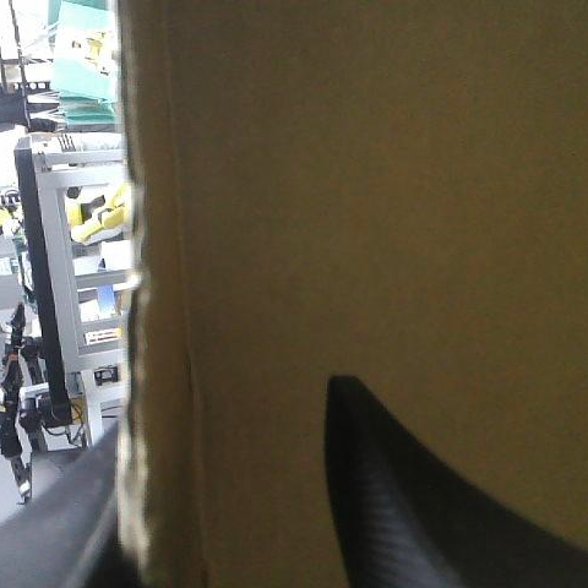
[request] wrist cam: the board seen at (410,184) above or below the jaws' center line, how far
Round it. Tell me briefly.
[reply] Should be 4 cm up.
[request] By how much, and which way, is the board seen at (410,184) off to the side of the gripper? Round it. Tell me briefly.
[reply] From here, 4 cm right.
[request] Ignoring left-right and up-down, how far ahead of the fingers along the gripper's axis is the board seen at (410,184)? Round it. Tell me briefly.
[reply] 5 cm forward.
